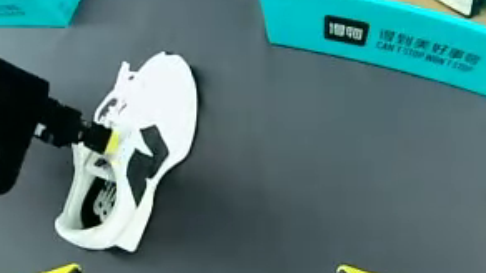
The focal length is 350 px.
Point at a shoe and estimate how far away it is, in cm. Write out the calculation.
Pixel: (148, 110)
Opposite edges: (78, 245), (180, 57)
Size in the image = √((180 − 78)² + (245 − 57)²) = 214 px
Actual size ≈ 28.2 cm
Distance = focal length × actual size ÷ size in the image = 350 × 28.2 ÷ 214 = 46.1 cm
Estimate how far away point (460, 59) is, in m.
0.35
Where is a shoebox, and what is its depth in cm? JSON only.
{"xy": [320, 9], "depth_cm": 37.7}
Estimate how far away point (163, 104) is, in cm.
46.2
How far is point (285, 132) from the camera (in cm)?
45.8
